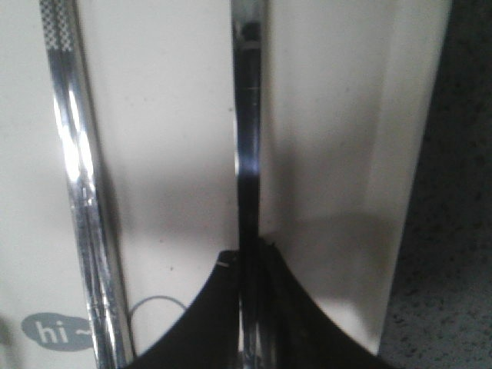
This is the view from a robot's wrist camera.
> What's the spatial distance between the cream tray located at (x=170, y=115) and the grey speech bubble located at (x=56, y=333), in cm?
9.8 cm.
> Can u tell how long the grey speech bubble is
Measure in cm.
2.8 cm.
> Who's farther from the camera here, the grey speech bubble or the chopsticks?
The grey speech bubble.
